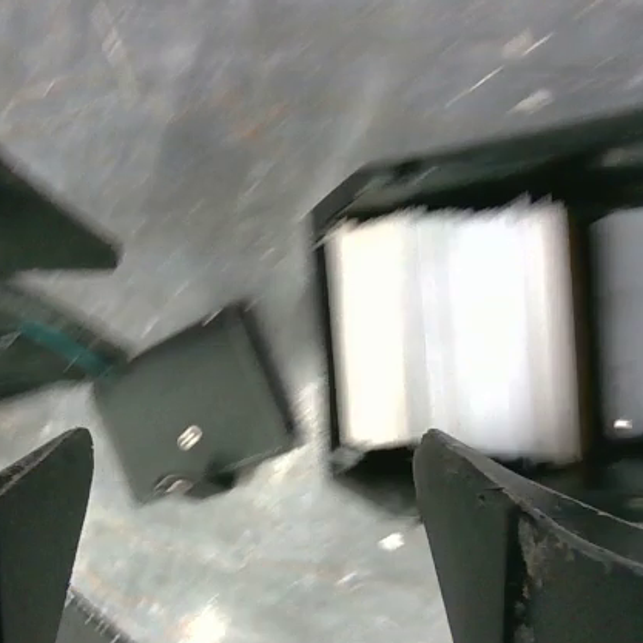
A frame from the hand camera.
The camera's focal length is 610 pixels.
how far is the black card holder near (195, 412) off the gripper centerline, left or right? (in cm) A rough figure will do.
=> 3 to the left
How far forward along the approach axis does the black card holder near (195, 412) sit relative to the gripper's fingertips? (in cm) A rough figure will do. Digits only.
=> 10
